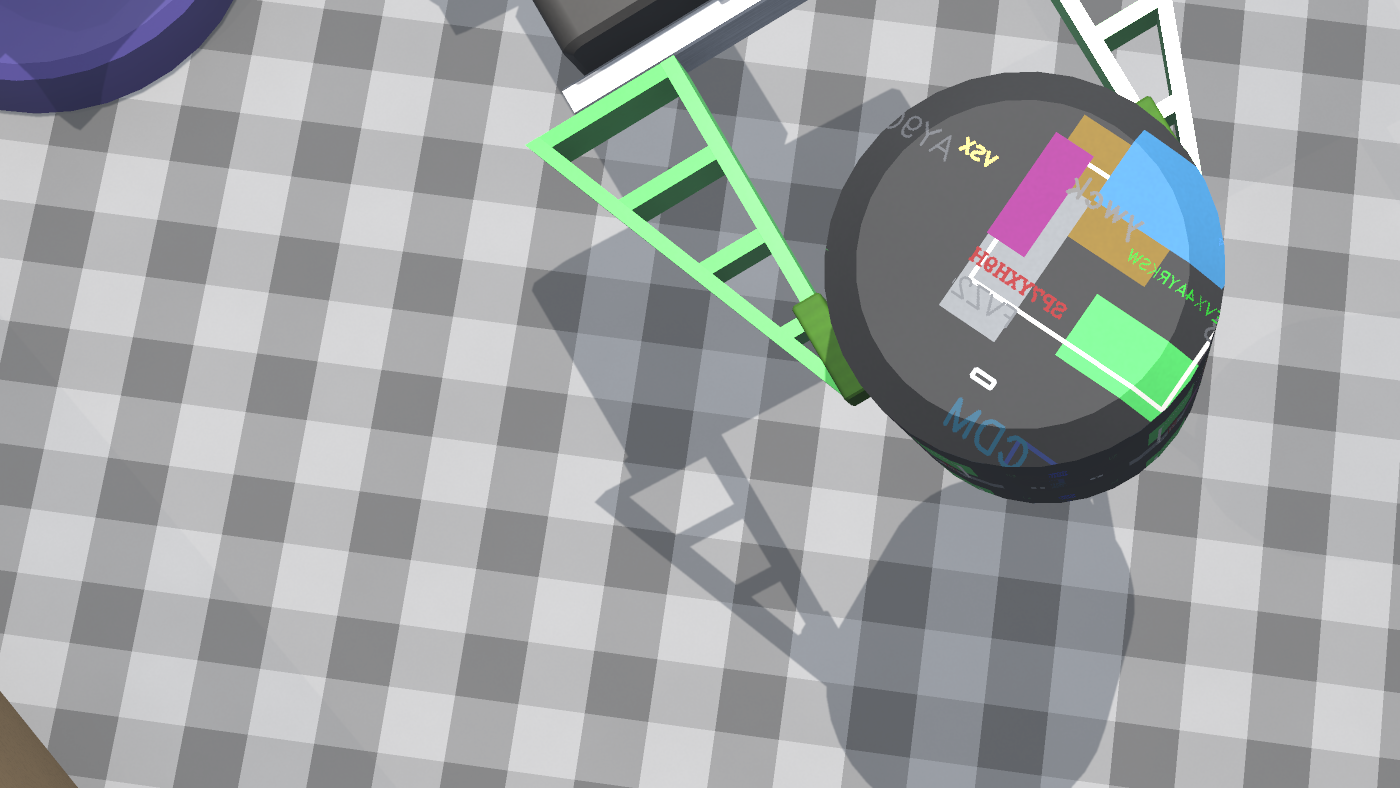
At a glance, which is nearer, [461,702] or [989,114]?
[989,114]

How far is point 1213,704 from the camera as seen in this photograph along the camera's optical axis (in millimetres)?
854

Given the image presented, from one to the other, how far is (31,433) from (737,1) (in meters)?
0.411

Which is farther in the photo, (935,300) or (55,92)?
(55,92)

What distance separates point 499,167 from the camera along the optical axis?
0.907m

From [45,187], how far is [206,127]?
0.055 m

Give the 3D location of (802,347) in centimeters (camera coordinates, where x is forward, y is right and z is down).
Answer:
(54.0, 2.0, -0.9)

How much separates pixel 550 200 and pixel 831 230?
434mm

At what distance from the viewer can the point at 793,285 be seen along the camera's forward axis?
54.0 cm

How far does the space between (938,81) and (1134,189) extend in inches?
17.94

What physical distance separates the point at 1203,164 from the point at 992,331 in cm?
45.9

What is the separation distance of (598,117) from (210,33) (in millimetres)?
400

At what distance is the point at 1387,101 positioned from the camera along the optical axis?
0.911m

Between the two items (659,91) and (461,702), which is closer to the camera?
(659,91)

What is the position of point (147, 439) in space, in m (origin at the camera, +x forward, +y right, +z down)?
(0.881, -0.174, 0.014)

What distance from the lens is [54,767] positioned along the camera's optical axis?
828 mm

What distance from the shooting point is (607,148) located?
908 millimetres

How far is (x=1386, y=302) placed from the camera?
891mm

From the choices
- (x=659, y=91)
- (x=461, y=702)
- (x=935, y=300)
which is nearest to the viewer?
(x=935, y=300)

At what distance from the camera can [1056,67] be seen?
915 mm

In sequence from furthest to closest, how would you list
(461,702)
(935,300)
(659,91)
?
(461,702) → (659,91) → (935,300)

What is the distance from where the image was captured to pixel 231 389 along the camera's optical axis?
0.886 meters

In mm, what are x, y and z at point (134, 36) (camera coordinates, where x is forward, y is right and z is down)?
(884, -179, -113)
